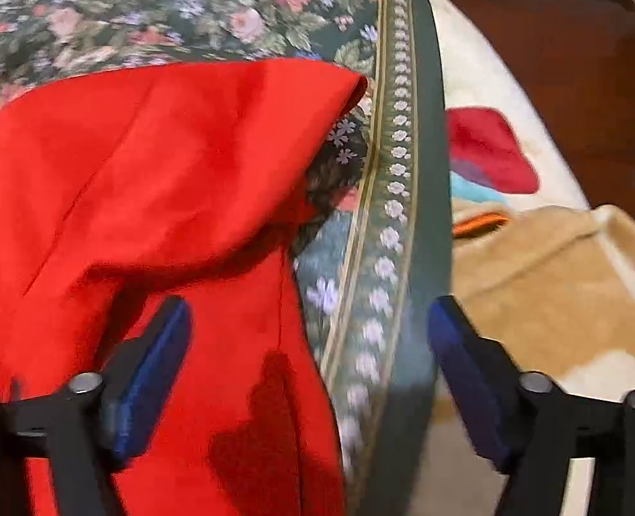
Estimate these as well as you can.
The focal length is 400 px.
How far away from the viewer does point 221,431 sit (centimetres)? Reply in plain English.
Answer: Close to 16.9 centimetres.
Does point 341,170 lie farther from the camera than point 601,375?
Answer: Yep
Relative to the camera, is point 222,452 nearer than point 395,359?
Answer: Yep
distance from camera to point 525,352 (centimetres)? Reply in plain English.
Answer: Roughly 18.8 centimetres.
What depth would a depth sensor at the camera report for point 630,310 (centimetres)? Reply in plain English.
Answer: I'd estimate 18.9 centimetres.
